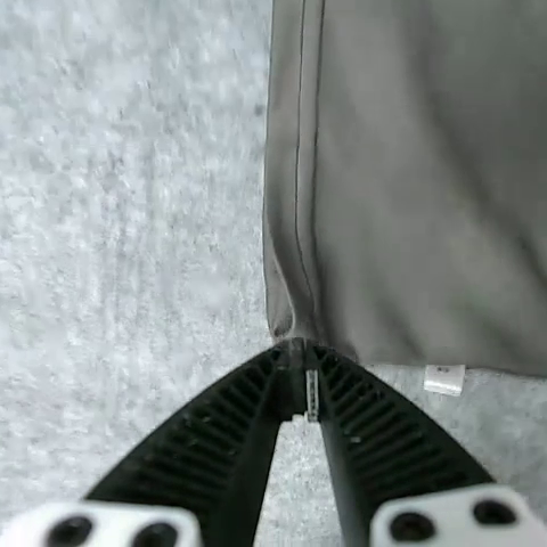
**gripper aperture needed for the small white tag?**
I'd put it at 1.7 centimetres.

**What's the depth to the small white tag?**
Approximately 22.2 centimetres.

**In this picture, how far from the camera is the bunched hem?**
The camera is 21.0 centimetres from the bunched hem.

